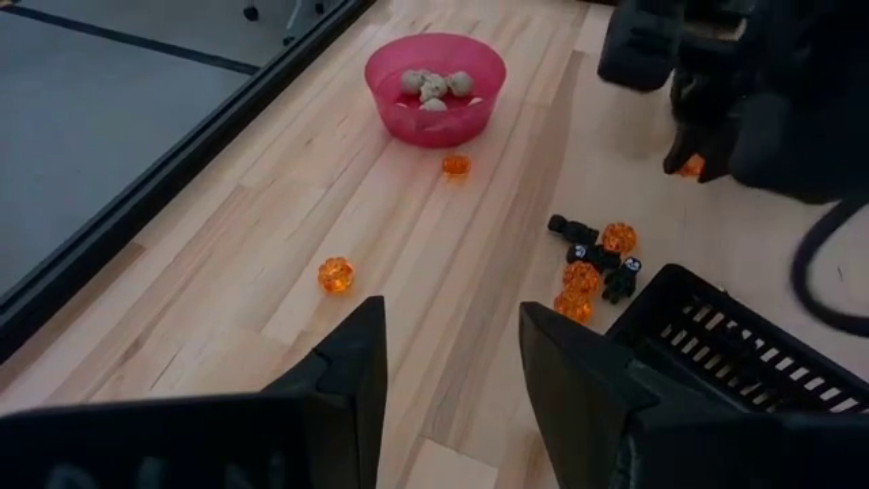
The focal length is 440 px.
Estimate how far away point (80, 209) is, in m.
1.451
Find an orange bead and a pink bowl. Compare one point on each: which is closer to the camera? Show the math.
Orange bead: pixel (336, 269), depth ≈ 28.8 cm
Pink bowl: pixel (441, 53), depth ≈ 40.5 cm
Compare the depths: 28.8 < 40.5
Answer: orange bead
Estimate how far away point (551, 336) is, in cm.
9.1
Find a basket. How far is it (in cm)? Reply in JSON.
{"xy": [701, 338], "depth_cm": 24.3}
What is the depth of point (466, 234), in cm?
31.9
